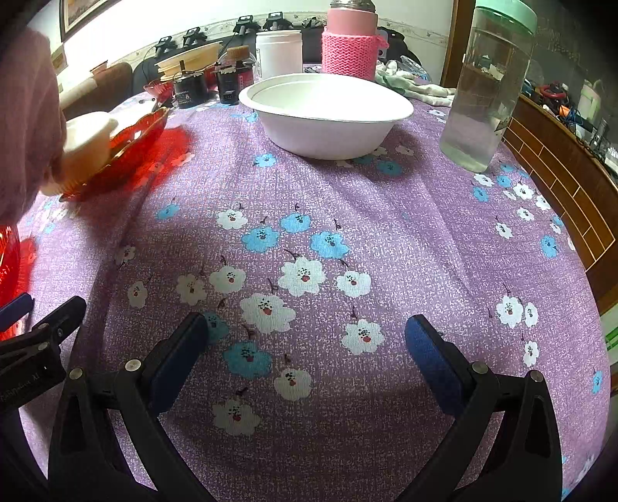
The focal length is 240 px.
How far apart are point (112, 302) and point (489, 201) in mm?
316

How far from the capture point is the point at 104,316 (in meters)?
0.109

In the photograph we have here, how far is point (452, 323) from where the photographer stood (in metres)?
0.110

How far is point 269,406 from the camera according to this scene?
0.090m

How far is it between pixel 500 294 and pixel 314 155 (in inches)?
7.03

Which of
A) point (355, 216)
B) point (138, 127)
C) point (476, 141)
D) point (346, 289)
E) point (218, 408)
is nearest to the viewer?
point (218, 408)

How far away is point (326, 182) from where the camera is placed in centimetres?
17.5

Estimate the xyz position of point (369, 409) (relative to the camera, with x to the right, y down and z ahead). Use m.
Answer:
(0.029, 0.070, 0.088)

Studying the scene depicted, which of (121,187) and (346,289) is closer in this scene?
(346,289)

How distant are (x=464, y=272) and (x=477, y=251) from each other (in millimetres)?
27

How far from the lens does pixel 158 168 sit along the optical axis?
198 millimetres

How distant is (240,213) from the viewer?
15.8cm

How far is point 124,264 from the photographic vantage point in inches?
5.24

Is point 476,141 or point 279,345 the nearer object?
point 279,345

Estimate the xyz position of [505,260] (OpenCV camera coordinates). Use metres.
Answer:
(0.152, 0.006, 0.134)

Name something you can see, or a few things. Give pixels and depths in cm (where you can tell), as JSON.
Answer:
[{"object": "green lid", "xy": [510, 11]}, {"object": "large white paper bowl", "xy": [328, 116]}, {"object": "white tub", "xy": [278, 50], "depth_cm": 28.9}, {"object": "pink knit-sleeved flask", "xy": [352, 43]}]

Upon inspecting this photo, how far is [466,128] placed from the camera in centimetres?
18.1

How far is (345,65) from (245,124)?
0.152m
